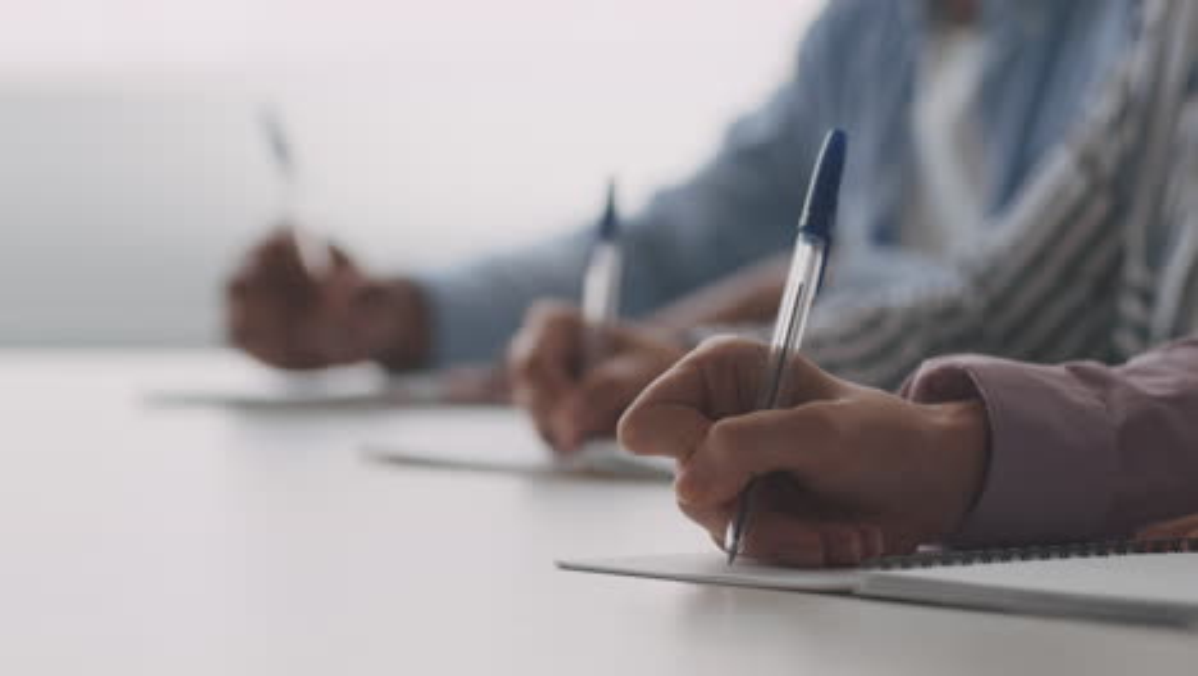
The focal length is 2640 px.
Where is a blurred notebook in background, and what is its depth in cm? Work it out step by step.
Location: (321, 387)
Edge pixels: (142, 393), (497, 387)
Span in pixels = √((497 - 142)² + (393 - 387)²) = 355 px
Physical span ≈ 22.8 cm
Distance from the camera = focal length · physical span / span in pixels = 2640 · 22.8 / 355 = 169.6 cm
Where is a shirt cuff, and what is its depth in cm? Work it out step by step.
Location: (1030, 449)
Edge pixels: (974, 357), (1084, 539)
Span in pixels = √((1084 - 974)² + (539 - 357)²) = 213 px
Physical span ≈ 6.6 cm
Distance from the camera = focal length · physical span / span in pixels = 2640 · 6.6 / 213 = 81.8 cm
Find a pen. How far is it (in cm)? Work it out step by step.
Location: (797, 303)
Edge pixels: (730, 564), (838, 129)
Span in pixels = √((838 - 730)² + (564 - 129)²) = 448 px
Physical span ≈ 13.4 cm
Distance from the camera = focal length · physical span / span in pixels = 2640 · 13.4 / 448 = 79.0 cm
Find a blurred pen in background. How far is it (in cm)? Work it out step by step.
Location: (602, 280)
Edge pixels: (592, 364), (613, 177)
Span in pixels = √((613 - 592)² + (364 - 177)²) = 188 px
Physical span ≈ 8.6 cm
Distance from the camera = focal length · physical span / span in pixels = 2640 · 8.6 / 188 = 120.8 cm
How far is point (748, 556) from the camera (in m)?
0.815
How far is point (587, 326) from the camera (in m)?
1.193
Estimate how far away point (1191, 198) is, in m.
1.121
